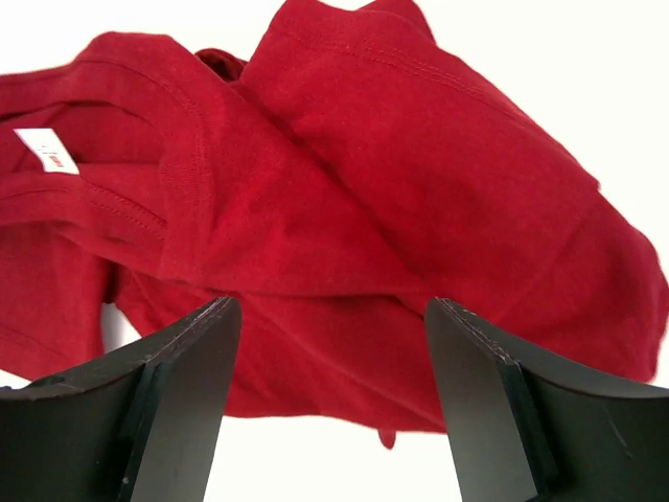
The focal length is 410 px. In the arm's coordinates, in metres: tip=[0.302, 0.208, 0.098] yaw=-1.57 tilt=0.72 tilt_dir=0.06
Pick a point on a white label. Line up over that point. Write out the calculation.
White label: pixel (43, 141)
Going straight down, the gripper lands at: (336, 285)
Error right in the image ≈ -0.156 m
Error up in the image ≈ 0.070 m
Image right, in the arm's axes = (cos(yaw), sin(yaw)) = (cos(-1.57), sin(-1.57)) = (0.001, -1.000)
Image up, in the arm's axes = (-sin(yaw), cos(yaw)) = (1.000, 0.001)
Move = error right · image right + error up · image up = -0.156 · (0.001, -1.000) + 0.070 · (1.000, 0.001) = (0.070, 0.156) m
Target = tip + move = (0.302, 0.208) + (0.070, 0.156) = (0.372, 0.364) m
Distance to move = √(0.070² + 0.156²) = 0.171 m
Lined up already (within 0.02 m)? 0.171 ≥ 0.02, so no
